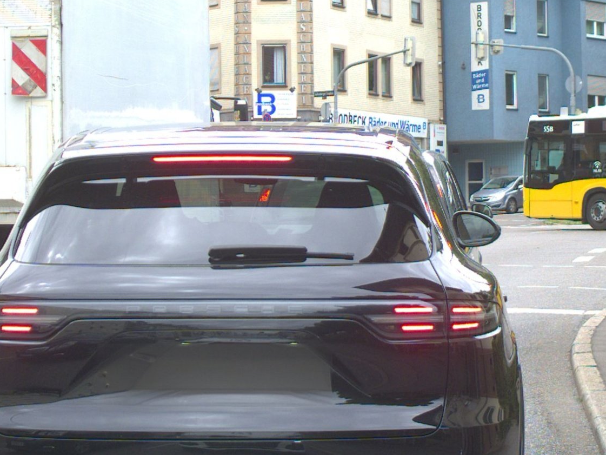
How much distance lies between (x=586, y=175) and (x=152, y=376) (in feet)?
137

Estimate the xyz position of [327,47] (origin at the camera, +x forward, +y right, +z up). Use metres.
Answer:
(69.16, 0.94, 6.66)

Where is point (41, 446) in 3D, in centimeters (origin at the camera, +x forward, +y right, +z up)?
(558, -79, -65)

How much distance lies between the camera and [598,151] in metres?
46.7

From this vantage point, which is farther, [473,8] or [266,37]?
[473,8]

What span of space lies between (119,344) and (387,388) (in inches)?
33.5

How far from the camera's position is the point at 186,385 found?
561 centimetres

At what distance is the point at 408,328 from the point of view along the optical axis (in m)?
5.62

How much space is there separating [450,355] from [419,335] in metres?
0.11

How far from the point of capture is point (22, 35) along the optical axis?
516 inches

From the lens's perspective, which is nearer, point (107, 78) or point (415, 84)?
point (107, 78)

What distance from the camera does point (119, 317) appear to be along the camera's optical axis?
224 inches

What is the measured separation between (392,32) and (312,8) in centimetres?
573

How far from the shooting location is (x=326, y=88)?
69.1 metres

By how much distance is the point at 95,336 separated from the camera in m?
5.57

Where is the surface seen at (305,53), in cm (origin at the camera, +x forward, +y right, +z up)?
(6897, 9, 644)

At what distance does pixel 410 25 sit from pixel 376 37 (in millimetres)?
3071

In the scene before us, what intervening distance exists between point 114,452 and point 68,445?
0.47 ft

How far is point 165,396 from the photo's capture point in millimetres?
5525

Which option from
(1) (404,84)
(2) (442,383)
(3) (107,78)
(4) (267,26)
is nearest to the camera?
(2) (442,383)

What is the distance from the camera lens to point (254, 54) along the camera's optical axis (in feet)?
226

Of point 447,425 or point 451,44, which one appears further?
point 451,44

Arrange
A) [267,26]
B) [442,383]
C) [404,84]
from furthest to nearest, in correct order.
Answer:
1. [404,84]
2. [267,26]
3. [442,383]
